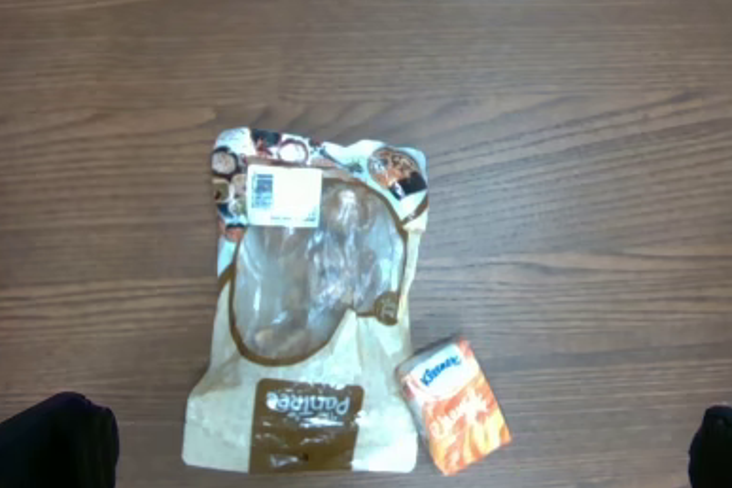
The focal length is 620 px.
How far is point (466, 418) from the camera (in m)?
0.398
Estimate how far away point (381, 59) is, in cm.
46.2
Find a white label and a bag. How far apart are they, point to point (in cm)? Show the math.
White label: pixel (282, 186), depth ≈ 41.0 cm
Bag: pixel (296, 409), depth ≈ 39.3 cm
Offset across the image ≈ 14.4 cm
Depth offset = 41.0 - 39.3 = 1.7 cm
Total distance = sqrt(offset across the image^2 + depth offset^2) = sqrt(14.4^2 + 1.7^2) = 14.5 cm
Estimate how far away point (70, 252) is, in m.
0.425
